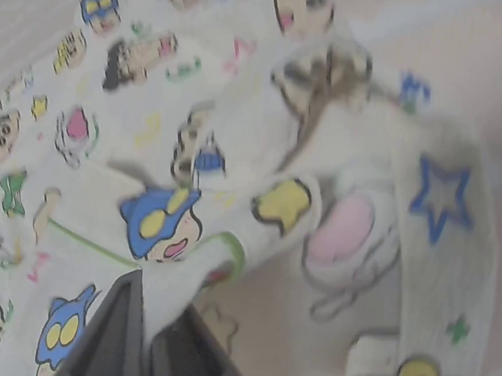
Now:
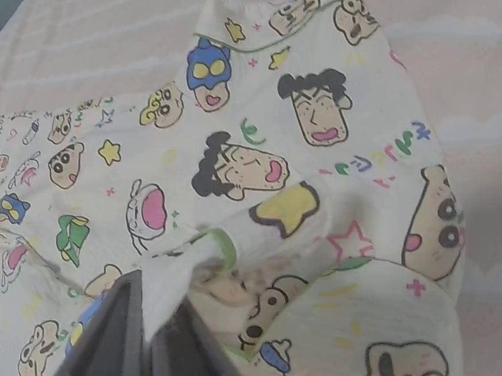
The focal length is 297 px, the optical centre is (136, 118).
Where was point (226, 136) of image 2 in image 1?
[122, 42]
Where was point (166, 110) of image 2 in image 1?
[73, 51]
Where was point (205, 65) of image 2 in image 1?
[94, 1]
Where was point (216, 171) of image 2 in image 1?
[120, 70]
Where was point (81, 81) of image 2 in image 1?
[5, 78]
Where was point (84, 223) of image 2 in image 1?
[21, 171]
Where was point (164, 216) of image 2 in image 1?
[86, 125]
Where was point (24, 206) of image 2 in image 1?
out of view
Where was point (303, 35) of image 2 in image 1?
out of view
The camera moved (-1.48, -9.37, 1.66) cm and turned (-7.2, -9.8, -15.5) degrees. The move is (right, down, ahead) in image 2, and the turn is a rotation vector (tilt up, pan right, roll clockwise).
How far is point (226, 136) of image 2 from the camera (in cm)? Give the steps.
Match in image 1: (122, 42)
Lens distortion: small
Without the rotation = (122, 42) rotated by (7.2, 9.8, 15.5) degrees = (200, 6)
Parallax in y = 6 - 136 = -130 px
Pixels from centre = 6 - 118 = -112 px
Depth = (focal length · move down - pixels from centre · move ahead) / parallax = (297 · (-9.37) - (-112) · 1.66) / (-130) = (-2782.89 - (-185.92)) / (-130) = -2596.97 / (-130) = 20.0 cm
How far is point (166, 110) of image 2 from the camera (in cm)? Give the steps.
Match in image 1: (73, 51)
Lens distortion: small
Without the rotation = (73, 51) rotated by (7.2, 9.8, 15.5) degrees = (148, 4)
Parallax in y = 4 - 110 = -106 px
Pixels from centre = 4 - 118 = -114 px
Depth = (focal length · move down - pixels from centre · move ahead) / parallax = (297 · (-9.37) - (-114) · 1.66) / (-106) = (-2782.89 - (-189.24)) / (-106) = -2593.65 / (-106) = 24.5 cm
